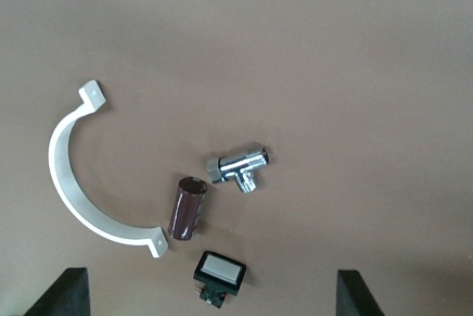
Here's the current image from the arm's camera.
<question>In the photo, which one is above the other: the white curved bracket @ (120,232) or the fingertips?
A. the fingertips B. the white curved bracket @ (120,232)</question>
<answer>B</answer>
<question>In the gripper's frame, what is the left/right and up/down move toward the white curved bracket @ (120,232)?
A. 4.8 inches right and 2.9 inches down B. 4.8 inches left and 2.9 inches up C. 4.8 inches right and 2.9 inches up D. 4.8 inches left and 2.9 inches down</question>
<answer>D</answer>
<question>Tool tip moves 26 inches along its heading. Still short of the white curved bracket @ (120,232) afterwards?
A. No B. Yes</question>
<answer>A</answer>
